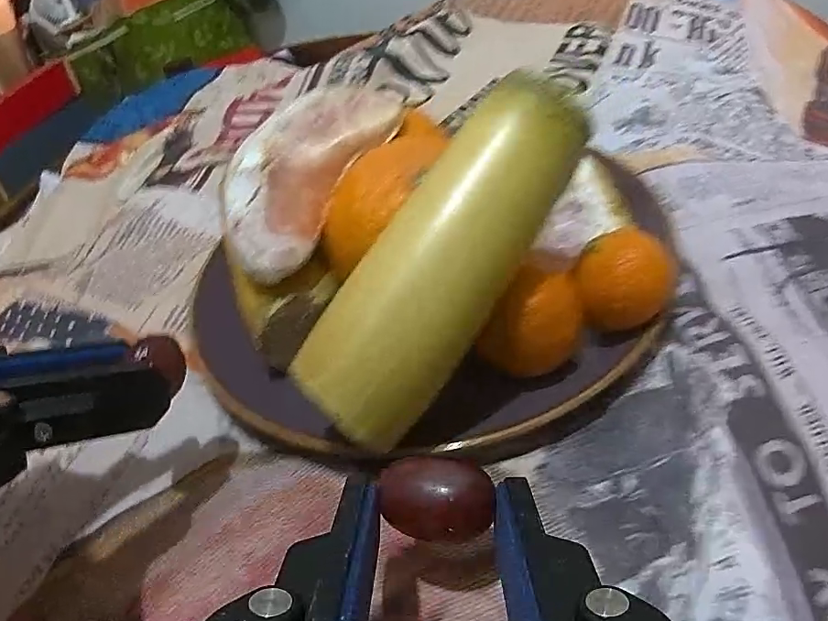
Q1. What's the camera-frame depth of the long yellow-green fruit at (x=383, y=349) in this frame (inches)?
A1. about 5.3 inches

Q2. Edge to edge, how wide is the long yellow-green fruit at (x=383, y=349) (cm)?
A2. about 3.5 centimetres

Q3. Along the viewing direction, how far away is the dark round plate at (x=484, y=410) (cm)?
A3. about 16.6 centimetres

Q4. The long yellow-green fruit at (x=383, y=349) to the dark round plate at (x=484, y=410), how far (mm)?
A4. about 44 millimetres

